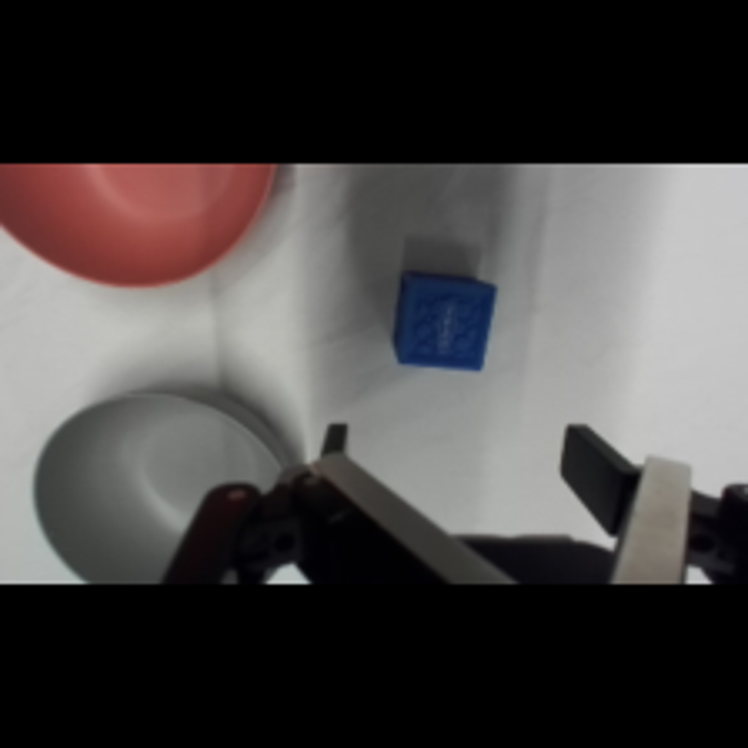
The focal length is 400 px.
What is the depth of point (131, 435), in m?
0.305
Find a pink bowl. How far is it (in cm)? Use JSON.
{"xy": [135, 218], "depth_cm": 26.9}
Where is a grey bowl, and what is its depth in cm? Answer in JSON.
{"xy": [141, 502], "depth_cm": 32.3}
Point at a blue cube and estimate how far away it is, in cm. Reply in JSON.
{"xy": [445, 318], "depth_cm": 25.0}
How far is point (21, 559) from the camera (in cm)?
34.5
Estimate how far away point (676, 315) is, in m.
0.297
